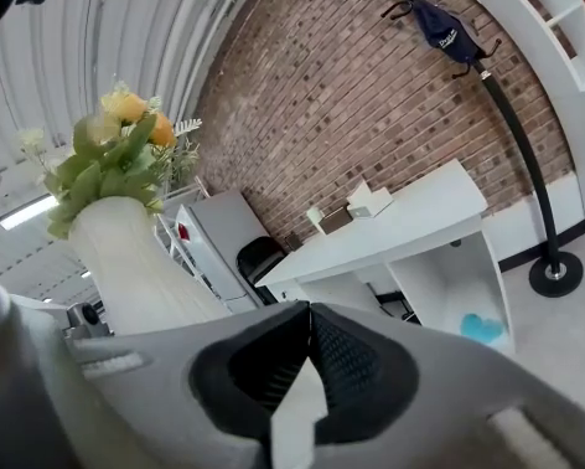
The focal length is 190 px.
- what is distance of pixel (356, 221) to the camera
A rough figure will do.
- Approximately 1.02 metres
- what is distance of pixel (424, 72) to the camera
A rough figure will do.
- Approximately 0.60 metres
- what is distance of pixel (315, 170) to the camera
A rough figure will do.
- Approximately 1.26 metres
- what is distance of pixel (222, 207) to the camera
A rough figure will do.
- Approximately 1.61 metres
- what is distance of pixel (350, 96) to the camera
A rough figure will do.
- Approximately 0.87 metres
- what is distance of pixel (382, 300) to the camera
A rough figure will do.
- Approximately 1.35 metres
